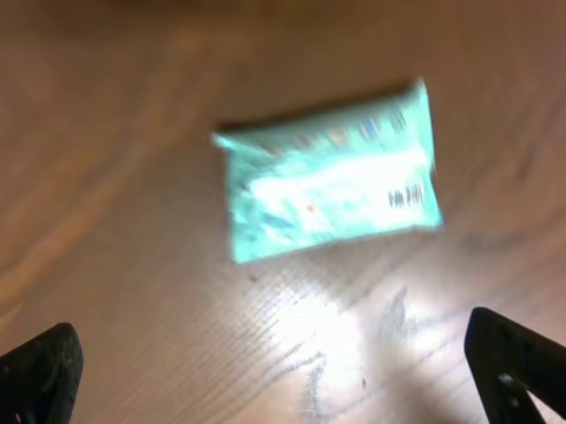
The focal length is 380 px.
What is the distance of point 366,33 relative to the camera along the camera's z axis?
0.227 metres

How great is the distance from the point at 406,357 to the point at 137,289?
0.644ft

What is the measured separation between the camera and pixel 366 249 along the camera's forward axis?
25.8cm

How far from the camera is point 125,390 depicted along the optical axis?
0.894 ft

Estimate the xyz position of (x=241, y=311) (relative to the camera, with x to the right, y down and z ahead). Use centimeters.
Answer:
(-2.9, 6.9, 26.3)

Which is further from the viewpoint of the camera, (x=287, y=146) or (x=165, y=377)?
(x=165, y=377)

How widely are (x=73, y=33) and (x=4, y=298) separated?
181 millimetres

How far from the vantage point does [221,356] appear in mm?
271

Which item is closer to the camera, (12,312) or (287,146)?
(287,146)

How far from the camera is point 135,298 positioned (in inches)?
10.10

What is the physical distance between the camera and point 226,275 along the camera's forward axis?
0.256 meters

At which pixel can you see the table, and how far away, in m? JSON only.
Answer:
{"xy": [344, 316], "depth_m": 0.269}

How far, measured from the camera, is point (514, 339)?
0.081 metres

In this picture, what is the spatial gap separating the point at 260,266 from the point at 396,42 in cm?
16.3

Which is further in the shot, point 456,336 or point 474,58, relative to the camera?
point 456,336

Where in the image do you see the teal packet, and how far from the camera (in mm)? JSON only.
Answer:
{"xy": [329, 177], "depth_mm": 226}

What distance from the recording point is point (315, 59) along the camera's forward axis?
22.9cm

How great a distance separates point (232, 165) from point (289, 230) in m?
0.053

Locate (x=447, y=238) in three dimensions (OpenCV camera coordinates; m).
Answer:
(0.109, 0.018, 0.260)
